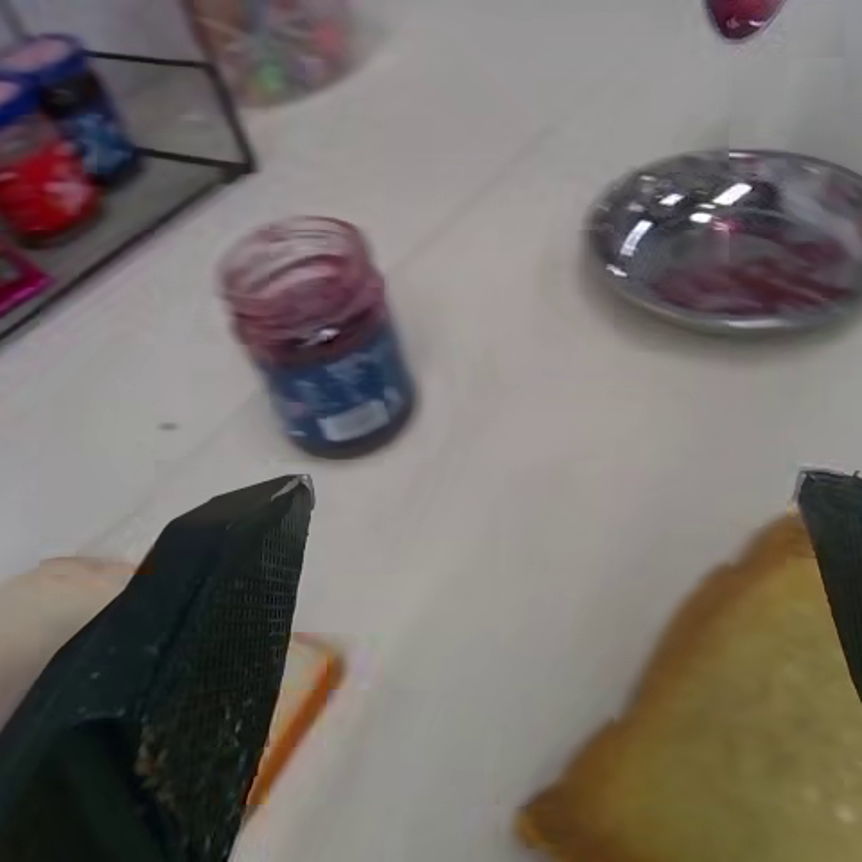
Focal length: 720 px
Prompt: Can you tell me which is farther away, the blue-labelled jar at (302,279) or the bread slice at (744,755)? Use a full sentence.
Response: Of the blue-labelled jar at (302,279) and the bread slice at (744,755), the more remote from the camera is the blue-labelled jar.

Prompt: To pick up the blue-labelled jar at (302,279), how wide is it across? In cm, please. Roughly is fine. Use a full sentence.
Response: A grasp on the blue-labelled jar at (302,279) requires a jaw opening of about 5 cm.

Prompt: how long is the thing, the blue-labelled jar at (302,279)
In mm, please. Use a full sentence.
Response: From one end to the other, the blue-labelled jar at (302,279) is roughly 93 mm.

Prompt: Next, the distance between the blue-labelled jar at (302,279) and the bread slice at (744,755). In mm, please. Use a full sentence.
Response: The real-world distance between the blue-labelled jar at (302,279) and the bread slice at (744,755) is approximately 195 mm.

